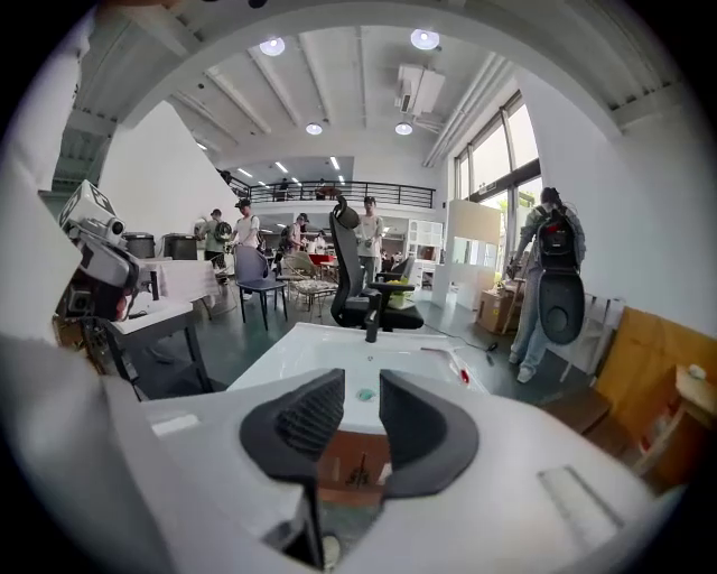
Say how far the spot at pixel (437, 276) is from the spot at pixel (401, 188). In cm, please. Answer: roughly 387.9 centimeters
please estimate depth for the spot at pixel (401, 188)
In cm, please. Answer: roughly 539.4 centimeters
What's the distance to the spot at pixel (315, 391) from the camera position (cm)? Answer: roughly 7.7 centimeters
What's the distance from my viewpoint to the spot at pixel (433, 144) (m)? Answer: roughly 4.823 meters
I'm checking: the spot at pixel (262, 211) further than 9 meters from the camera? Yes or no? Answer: no
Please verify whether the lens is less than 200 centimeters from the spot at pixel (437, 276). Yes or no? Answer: no
